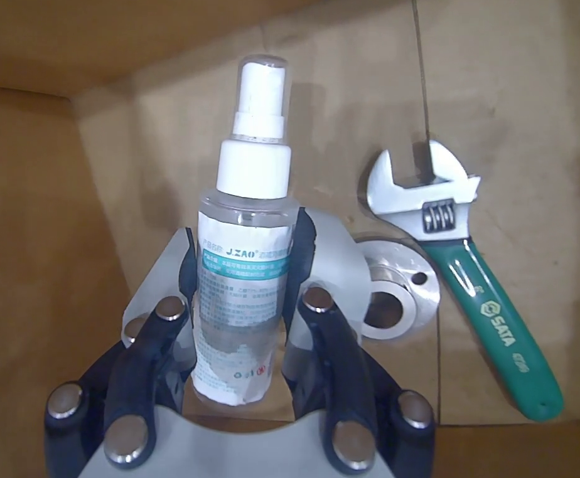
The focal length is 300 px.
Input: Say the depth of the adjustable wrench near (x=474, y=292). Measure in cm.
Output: About 13.8 centimeters.
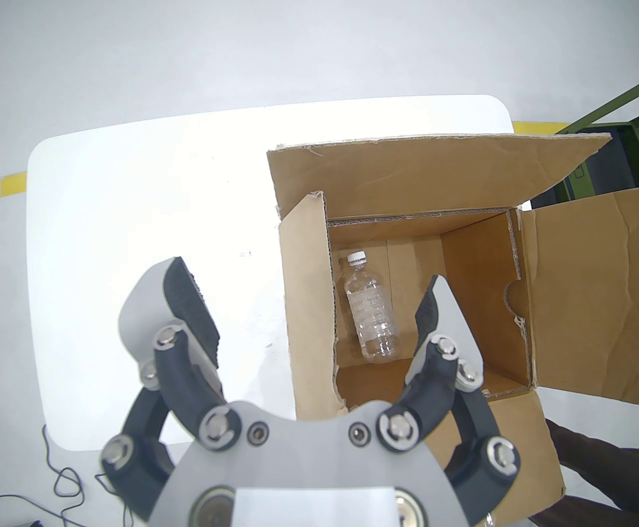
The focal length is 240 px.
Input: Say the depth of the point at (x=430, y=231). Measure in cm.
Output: About 40.3 centimeters.
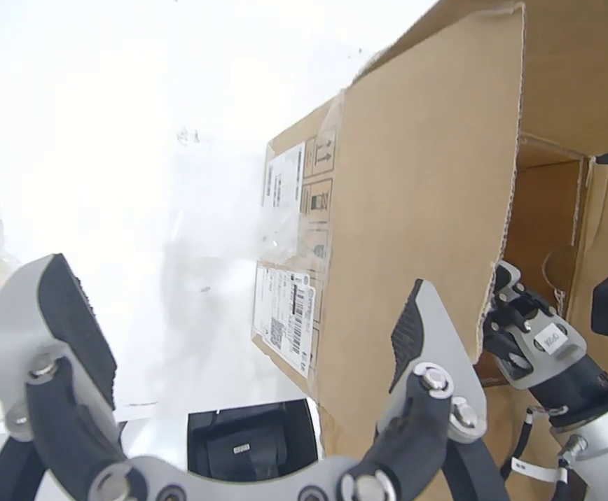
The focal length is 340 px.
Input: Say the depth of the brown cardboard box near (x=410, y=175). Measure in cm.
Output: About 18.2 centimeters.
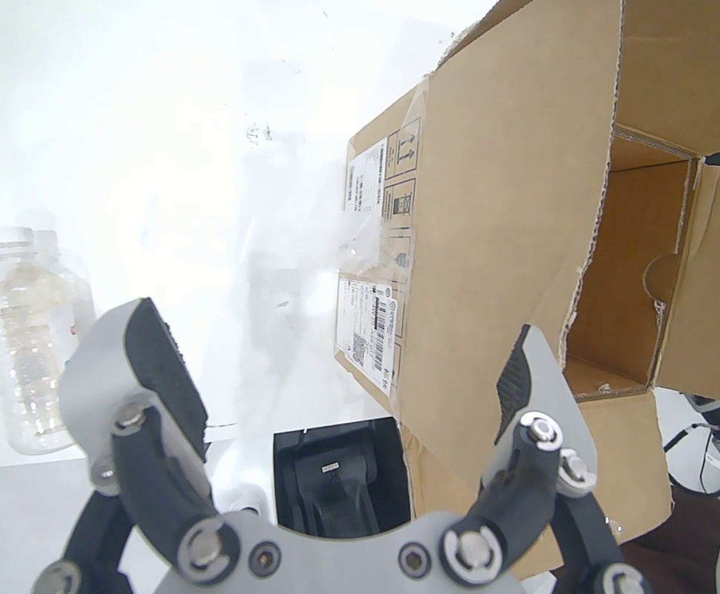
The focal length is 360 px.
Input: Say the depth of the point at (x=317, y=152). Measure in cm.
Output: About 36.0 centimeters.
